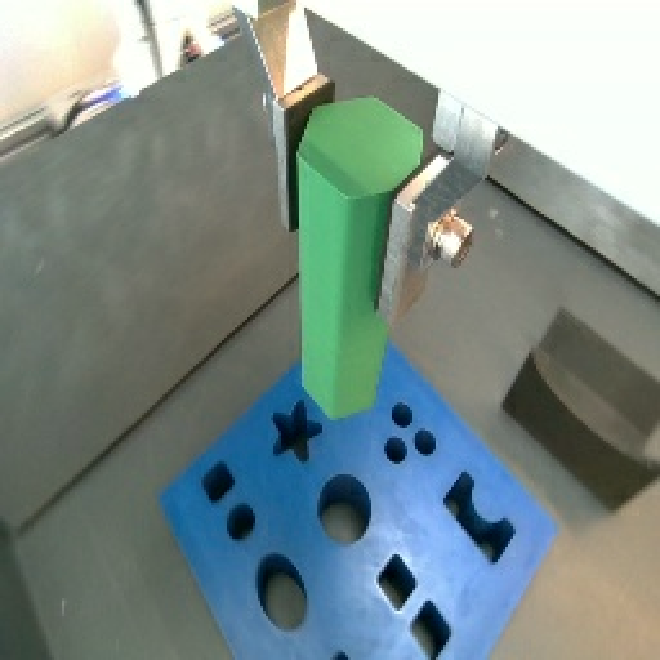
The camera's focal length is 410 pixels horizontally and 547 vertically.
Input: At which pixel can you see the blue block, and how far away, in millimeters? If something is missing from the image, reply absent.
Output: column 504, row 545, 327 millimeters
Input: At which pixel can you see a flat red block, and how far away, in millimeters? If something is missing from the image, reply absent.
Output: absent
Input: Can you tell how far the spot at column 68, row 333 is from the camera (millimeters)? Reply in plain English.
Output: The spot at column 68, row 333 has a depth from the camera of 382 millimeters.
Input: I want to know how far the spot at column 320, row 385 is from the camera. Use millimeters. Reply in plain English.
Output: The spot at column 320, row 385 lies at roughly 186 millimeters from the camera.
